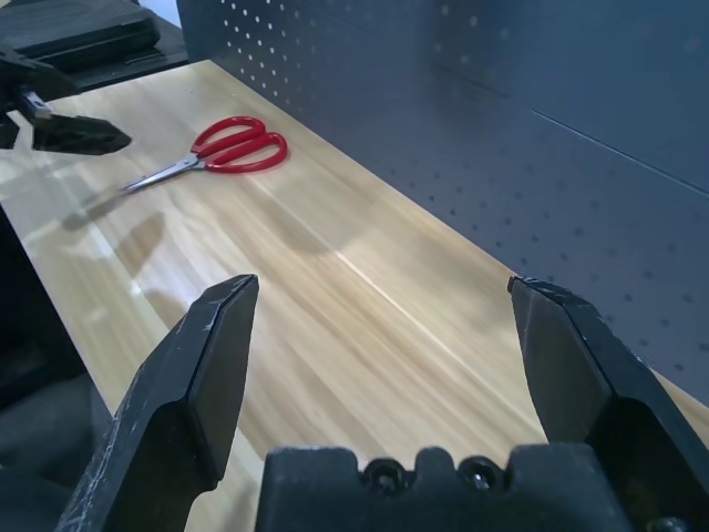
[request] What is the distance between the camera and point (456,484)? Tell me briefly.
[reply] Close to 5.5 cm.
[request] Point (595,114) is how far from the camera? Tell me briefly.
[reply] Point (595,114) sits about 24.4 cm away.
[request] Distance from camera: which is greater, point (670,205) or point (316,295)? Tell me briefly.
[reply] That would be point (316,295).
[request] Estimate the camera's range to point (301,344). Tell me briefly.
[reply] The camera is 29.1 cm from point (301,344).
